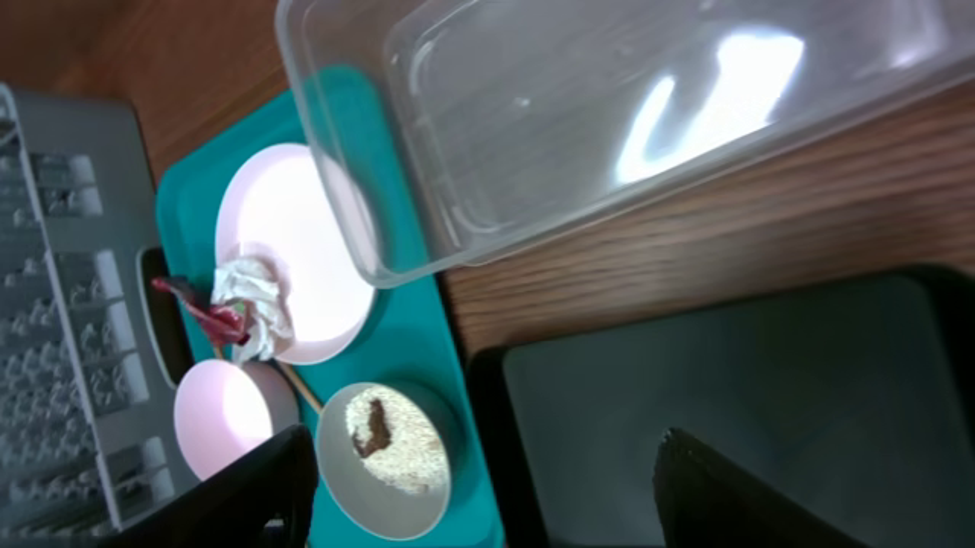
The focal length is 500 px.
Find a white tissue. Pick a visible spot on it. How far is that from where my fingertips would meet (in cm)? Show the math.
Where the fingertips would meet: at (482, 453), depth: about 9.5 cm
White tissue: at (246, 282), depth: about 43.0 cm
Ahead = object depth - fingertip depth = 43.0 - 9.5 = 33.5 cm
Right of the fingertips: about -20.7 cm
Down from the fingertips: about -2.6 cm
Distance = sqrt(ahead^2 + right^2 + down^2) = sqrt(33.5^2 + (-20.7)^2 + (-2.6)^2) = 39.5 cm
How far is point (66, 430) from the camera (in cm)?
62.3
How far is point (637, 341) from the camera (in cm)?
31.3
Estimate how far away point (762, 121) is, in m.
0.272
